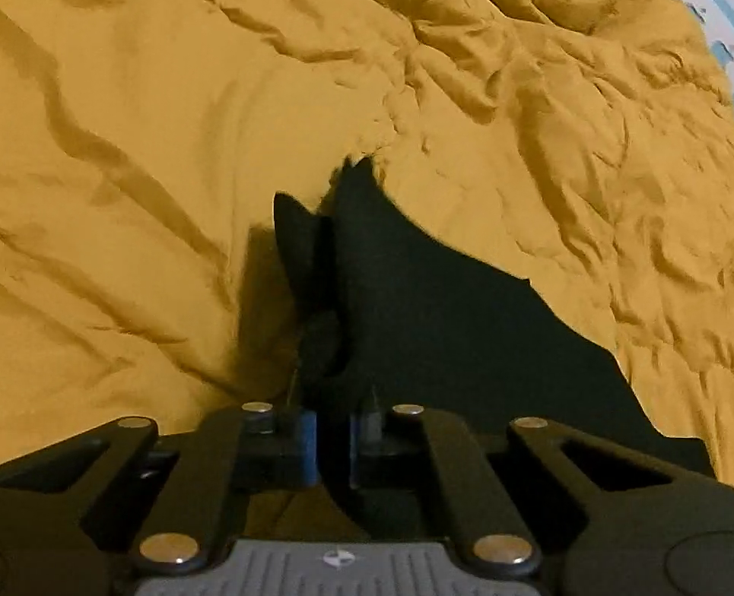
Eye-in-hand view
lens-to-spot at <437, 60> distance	62.7 cm
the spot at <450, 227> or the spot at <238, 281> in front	The spot at <238, 281>
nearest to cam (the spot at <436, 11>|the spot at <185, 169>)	The spot at <185, 169>
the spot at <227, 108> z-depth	36.7 cm
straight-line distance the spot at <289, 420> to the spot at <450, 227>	39.3 cm
